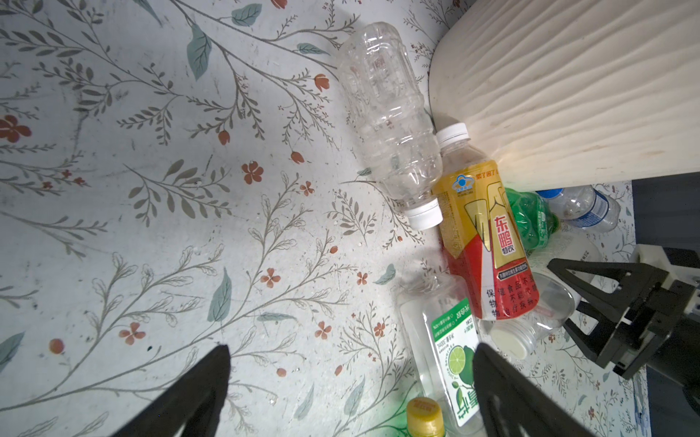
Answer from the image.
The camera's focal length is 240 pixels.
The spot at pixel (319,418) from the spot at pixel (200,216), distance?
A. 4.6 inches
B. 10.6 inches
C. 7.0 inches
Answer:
C. 7.0 inches
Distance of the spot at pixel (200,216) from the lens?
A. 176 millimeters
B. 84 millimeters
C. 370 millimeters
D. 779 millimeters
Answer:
A. 176 millimeters
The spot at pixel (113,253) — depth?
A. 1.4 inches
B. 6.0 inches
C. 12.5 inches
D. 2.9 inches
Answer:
B. 6.0 inches
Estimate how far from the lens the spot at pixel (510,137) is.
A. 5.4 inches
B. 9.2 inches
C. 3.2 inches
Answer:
B. 9.2 inches
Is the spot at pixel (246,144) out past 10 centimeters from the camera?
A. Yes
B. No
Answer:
A. Yes
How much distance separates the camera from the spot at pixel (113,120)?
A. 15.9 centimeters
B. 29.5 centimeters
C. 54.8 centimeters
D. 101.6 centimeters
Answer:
A. 15.9 centimeters
